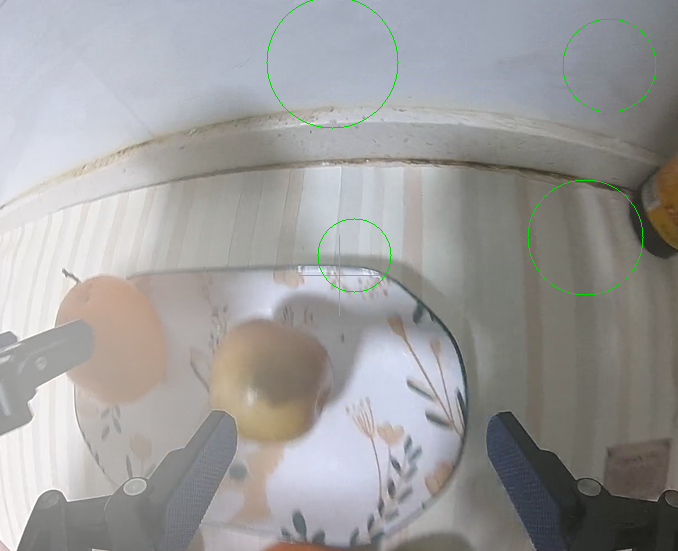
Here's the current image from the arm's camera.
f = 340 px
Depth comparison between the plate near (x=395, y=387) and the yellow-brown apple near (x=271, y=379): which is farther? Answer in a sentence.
The plate sits farther back.
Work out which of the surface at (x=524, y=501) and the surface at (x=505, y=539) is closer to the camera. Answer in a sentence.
The surface at (x=524, y=501) is the nearer one.
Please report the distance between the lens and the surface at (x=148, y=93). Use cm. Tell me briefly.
About 19.4 cm from the camera.
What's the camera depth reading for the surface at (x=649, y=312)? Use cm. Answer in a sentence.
The surface at (x=649, y=312) sits about 18.6 cm away.
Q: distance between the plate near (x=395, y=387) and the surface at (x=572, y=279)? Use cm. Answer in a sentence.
The distance is about 14.8 cm.
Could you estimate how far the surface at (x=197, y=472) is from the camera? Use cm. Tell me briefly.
About 7.6 cm.
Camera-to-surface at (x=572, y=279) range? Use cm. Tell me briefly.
Around 20.4 cm.
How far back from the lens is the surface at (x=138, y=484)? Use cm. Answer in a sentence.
The depth is 6.3 cm.
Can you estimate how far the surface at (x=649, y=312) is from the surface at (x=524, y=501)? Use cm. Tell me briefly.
Roughly 22.8 cm.
